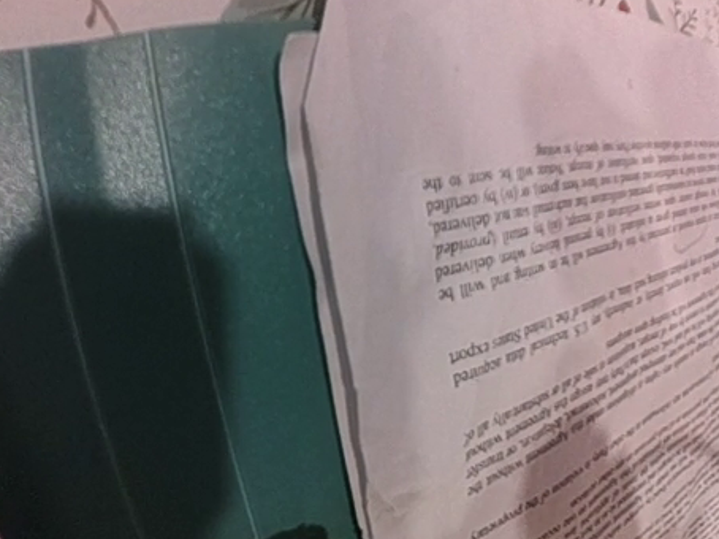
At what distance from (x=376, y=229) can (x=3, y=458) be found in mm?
76

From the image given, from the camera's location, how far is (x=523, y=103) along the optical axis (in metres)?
0.120

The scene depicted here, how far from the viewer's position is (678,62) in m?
0.169

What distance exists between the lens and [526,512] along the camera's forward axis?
4.64 inches

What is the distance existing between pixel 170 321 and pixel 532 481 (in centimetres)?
9.2

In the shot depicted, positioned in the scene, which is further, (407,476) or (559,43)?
(559,43)

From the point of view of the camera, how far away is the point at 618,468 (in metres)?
0.139

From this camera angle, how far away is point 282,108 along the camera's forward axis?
9.3 cm

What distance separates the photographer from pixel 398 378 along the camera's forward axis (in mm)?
100

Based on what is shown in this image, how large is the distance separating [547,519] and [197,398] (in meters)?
0.094

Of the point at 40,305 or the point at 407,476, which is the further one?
the point at 407,476

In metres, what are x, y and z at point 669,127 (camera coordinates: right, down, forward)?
(0.104, -0.047, 0.157)

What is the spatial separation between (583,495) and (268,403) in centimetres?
9.5

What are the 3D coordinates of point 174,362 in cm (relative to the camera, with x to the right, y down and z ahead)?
(-3.0, 1.5, 8.3)

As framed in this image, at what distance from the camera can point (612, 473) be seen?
5.40 inches

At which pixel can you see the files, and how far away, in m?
(559, 313), 0.123 m

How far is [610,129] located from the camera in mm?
137

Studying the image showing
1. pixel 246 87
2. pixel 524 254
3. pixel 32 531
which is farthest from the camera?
pixel 524 254
